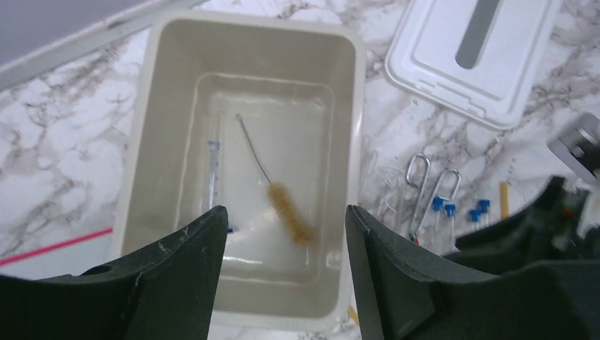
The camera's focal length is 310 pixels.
the tan bristle brush @ [278, 194] side relative to gripper (left/right): left
lateral gap to the white lid @ [484, 88] (meters): 0.275 right
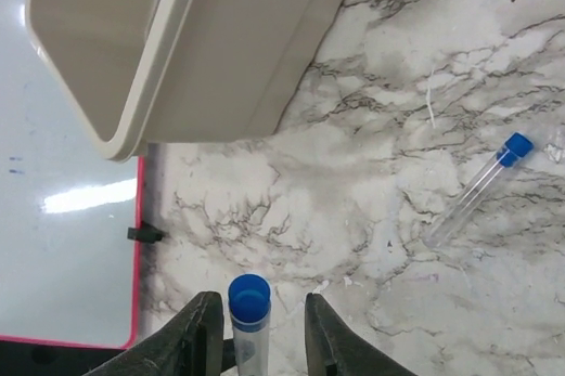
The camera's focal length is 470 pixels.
lateral gap to the small round blue-ended vial @ [248, 288] (meters): 0.004 left
